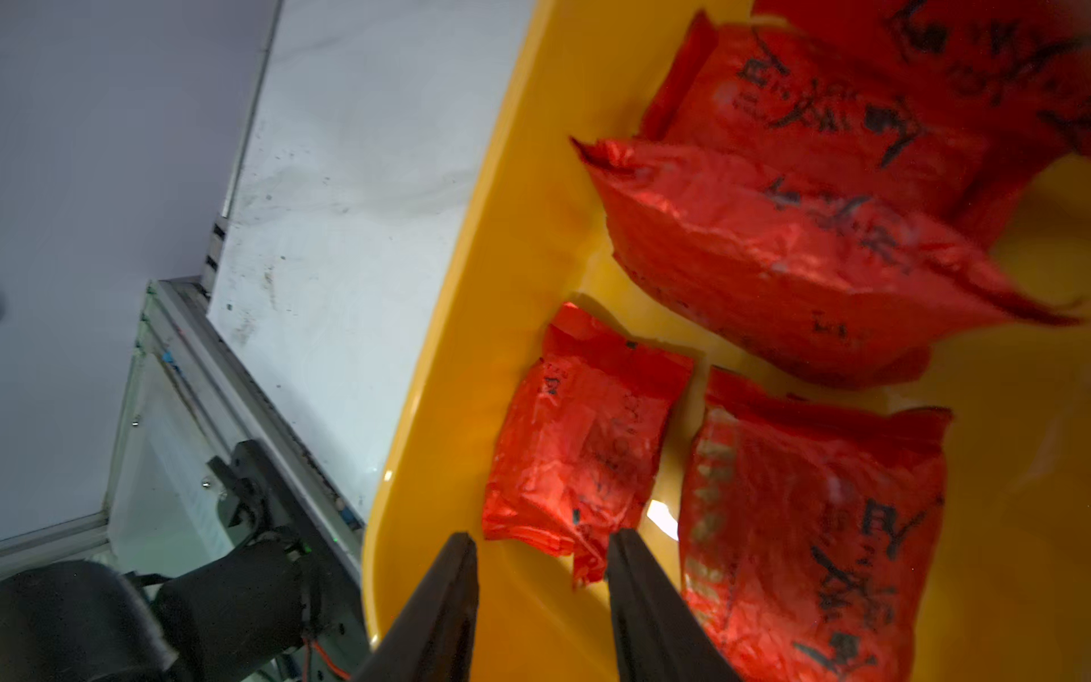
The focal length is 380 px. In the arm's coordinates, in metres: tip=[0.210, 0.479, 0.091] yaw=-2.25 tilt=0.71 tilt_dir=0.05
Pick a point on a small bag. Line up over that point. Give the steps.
Small bag: at (584, 449)
Spot straight below the gripper: (599, 498)
Gap right in the picture ≈ -0.006 m
Gap up in the picture ≈ 0.015 m
Picture right, in the arm's axes = (cos(yaw), sin(yaw)) = (cos(-2.25), sin(-2.25)) = (-0.628, -0.778)
Picture up, in the arm's axes = (-sin(yaw), cos(yaw)) = (0.778, -0.628)
Move = gap right · picture right + gap up · picture up = -0.006 · (-0.628, -0.778) + 0.015 · (0.778, -0.628) = (0.015, -0.005) m
Goal = tip + move = (0.210, 0.479) + (0.015, -0.005) = (0.225, 0.474) m
Length of the move = √(0.015² + (-0.005)²) = 0.016 m
Already lined up (within 0.02 m)? 0.016 < 0.02, so yes
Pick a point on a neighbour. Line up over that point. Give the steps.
Neighbour: at (814, 531)
Spot straight below the gripper: (599, 498)
Gap right in the picture ≈ 0.059 m
Gap up in the picture ≈ 0.004 m
Picture right, in the arm's axes = (cos(yaw), sin(yaw)) = (cos(-2.25), sin(-2.25)) = (-0.628, -0.778)
Picture up, in the arm's axes = (-sin(yaw), cos(yaw)) = (0.778, -0.628)
Move = gap right · picture right + gap up · picture up = 0.059 · (-0.628, -0.778) + 0.004 · (0.778, -0.628) = (-0.034, -0.048) m
Goal = tip + move = (0.210, 0.479) + (-0.034, -0.048) = (0.176, 0.431) m
Length of the move = √((-0.034)² + (-0.048)²) = 0.059 m
Already lined up (within 0.02 m)? 0.059 ≥ 0.02, so no
